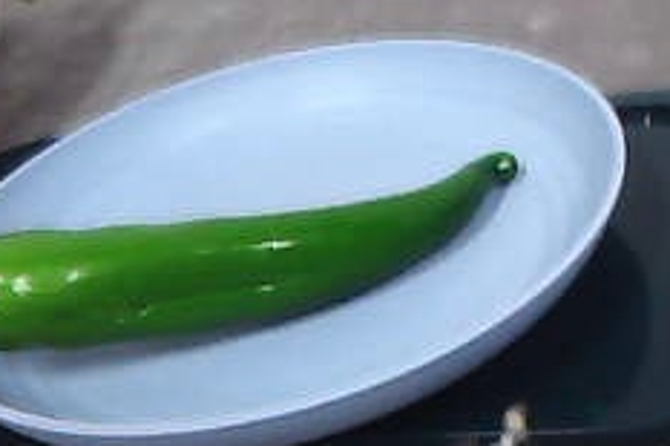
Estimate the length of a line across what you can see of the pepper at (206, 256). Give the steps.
True span ~ 2.9 cm
Endpoints: (200, 219), (218, 326)
Apparent span = sqrt((218 - 200)**2 + (326 - 219)**2) = 109 px
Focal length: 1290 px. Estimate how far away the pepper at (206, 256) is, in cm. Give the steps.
Depth = focal length * true span / apparent span = 1290 * 2.9 / 109 = 34.3 cm
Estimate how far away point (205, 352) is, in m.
0.347
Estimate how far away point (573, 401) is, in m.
0.311
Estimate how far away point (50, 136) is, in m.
0.493
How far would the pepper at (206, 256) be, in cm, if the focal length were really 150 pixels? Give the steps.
Depth = focal length * true span / apparent span = 150 * 2.9 / 109 = 4.0 cm
